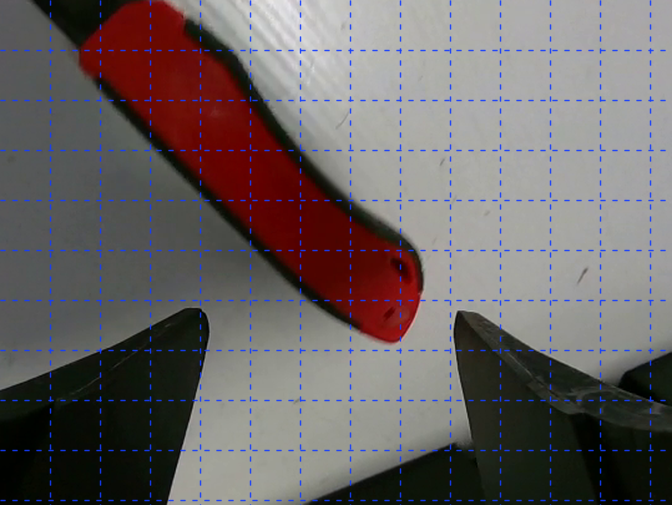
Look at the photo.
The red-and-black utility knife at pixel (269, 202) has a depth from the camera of 6 inches.
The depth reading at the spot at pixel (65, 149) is 5 inches.
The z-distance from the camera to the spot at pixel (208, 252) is 7 inches.
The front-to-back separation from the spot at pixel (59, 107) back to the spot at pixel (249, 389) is 3 inches.
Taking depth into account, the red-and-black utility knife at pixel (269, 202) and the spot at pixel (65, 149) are 2 inches apart.
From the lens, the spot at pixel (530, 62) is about 7 inches away.
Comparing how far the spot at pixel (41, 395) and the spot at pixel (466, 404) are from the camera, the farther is the spot at pixel (466, 404).
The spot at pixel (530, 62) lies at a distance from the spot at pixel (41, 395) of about 7 inches.
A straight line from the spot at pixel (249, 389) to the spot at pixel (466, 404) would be 4 inches long.
